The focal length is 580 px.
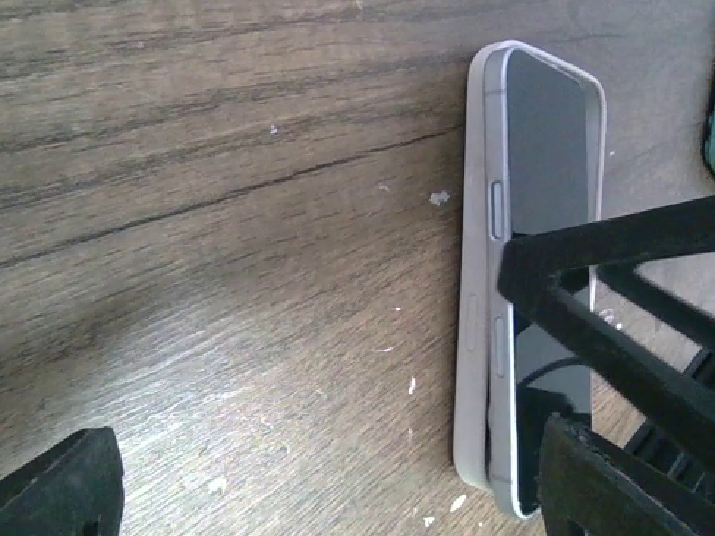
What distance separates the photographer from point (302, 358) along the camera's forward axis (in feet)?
0.49

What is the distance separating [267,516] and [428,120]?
0.12 metres

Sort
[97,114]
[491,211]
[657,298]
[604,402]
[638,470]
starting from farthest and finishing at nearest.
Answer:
[604,402] > [657,298] > [491,211] > [97,114] > [638,470]

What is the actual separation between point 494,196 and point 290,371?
83 millimetres

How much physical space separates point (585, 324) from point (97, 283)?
110 millimetres

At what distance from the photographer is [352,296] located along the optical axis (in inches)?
6.36

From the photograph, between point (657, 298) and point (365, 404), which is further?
point (657, 298)

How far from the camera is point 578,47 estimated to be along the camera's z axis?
242mm

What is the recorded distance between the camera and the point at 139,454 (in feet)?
0.40

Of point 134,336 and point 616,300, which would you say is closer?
point 134,336

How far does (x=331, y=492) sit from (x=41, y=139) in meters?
0.12

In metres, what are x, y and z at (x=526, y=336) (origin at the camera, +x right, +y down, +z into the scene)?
(0.052, 0.021, 0.180)

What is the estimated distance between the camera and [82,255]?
0.11 m

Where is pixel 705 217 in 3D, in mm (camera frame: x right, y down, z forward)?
(70, -10, 118)

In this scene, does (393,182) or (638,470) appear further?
(393,182)

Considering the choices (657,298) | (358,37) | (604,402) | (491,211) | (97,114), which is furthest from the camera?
(604,402)

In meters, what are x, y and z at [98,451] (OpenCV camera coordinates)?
(-0.039, 0.028, 0.085)

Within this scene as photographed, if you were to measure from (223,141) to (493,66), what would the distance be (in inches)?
3.62

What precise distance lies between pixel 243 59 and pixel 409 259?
0.08m

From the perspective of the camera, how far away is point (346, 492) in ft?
0.54

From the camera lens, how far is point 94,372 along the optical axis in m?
0.11

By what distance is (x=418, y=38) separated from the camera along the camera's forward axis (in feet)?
0.57

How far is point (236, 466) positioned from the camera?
0.14 meters
